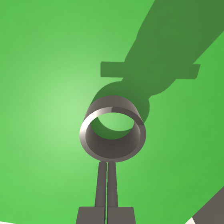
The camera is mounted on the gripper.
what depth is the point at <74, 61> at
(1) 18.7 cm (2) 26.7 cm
(1) 18.7 cm
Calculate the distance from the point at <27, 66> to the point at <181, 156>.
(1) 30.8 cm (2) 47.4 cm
(1) 30.8 cm
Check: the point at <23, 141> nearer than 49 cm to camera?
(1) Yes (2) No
(1) Yes
